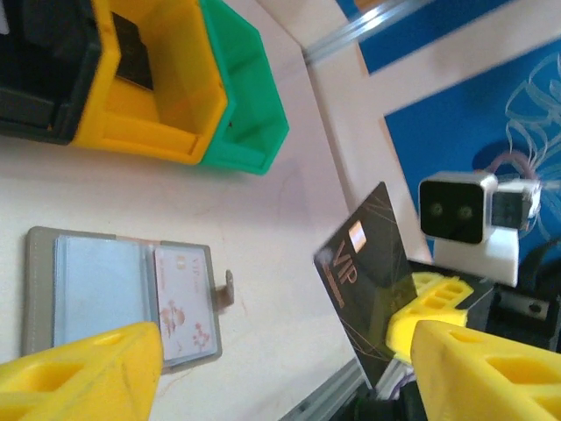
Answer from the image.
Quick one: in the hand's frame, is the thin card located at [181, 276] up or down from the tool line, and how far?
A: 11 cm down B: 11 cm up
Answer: A
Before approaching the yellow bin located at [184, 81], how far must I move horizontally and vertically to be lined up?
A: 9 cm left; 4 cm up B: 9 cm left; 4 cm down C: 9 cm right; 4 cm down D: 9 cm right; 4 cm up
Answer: A
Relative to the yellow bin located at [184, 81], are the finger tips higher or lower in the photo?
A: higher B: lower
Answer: B
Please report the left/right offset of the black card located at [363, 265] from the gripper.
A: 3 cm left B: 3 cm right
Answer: B
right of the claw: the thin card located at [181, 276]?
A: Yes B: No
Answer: B
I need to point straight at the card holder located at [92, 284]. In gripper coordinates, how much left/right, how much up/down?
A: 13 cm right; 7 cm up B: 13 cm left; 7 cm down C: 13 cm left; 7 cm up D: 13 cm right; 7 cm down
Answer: B
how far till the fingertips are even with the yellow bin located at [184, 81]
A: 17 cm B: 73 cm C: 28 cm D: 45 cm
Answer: C
